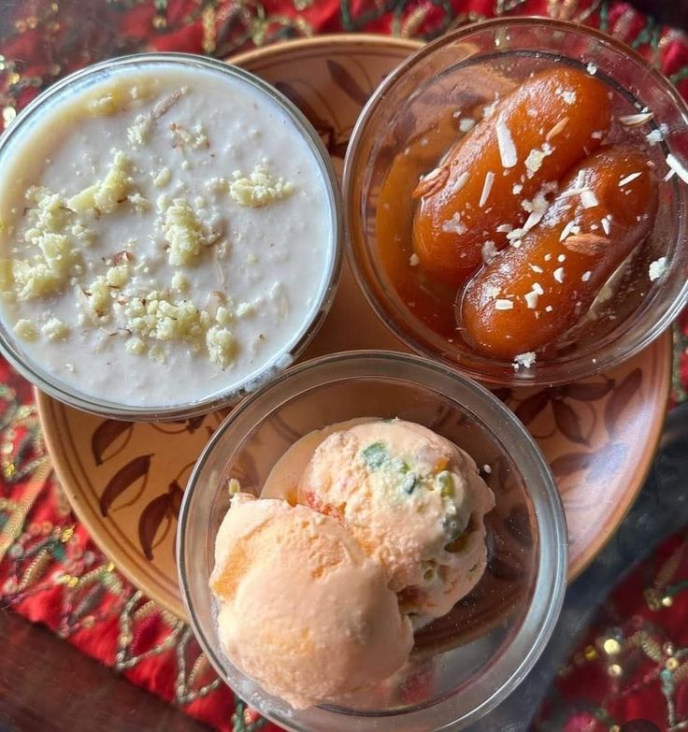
Which is bigger in real life, the sliced almond garnish @ 586,244 or the brown syrupy sweet dumpling @ 505,169? Tell me briefly.
Answer: The brown syrupy sweet dumpling is larger.
Find the true width of the second ice cream scoop @ 304,604. I need it in inches. Tell me briefly.
Answer: It measures about 2.1 inches.
Compared to 9.1 inches, is the ceramic plate @ 163,456 wider?
Answer: Nope.
Compute the real length of the shredded coconut garnish @ 506,144. I need it in inches. Tell me briefly.
Answer: 0.5 inches or so.
What does the sliced almond garnish @ 586,244 measure across in inches? Tell me briefly.
Answer: Around 0.2 inches across.
the depth at the brown syrupy sweet dumpling @ 505,169 in inches? Tell me briefly.
Answer: Depth: 11.6 inches.
Checking: how far is the shredded coconut garnish @ 506,144 from my camera right now in inches? Tell me briefly.
Answer: Somewhere near 11.6 inches.
